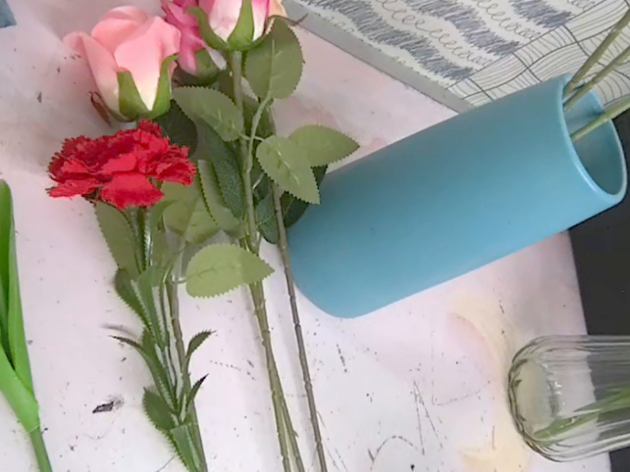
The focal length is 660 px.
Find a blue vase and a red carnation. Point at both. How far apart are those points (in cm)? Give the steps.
Blue vase: pixel (462, 194), depth ≈ 36.6 cm
Red carnation: pixel (115, 170), depth ≈ 32.7 cm
Offset across the image ≈ 17.9 cm
Depth offset = 36.6 - 32.7 = 3.9 cm
Distance = √(offset across the image² + depth offset²) = √(17.9² + 3.9²) = 18.3 cm
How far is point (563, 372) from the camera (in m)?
0.569
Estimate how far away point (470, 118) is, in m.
0.377
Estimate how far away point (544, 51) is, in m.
0.661
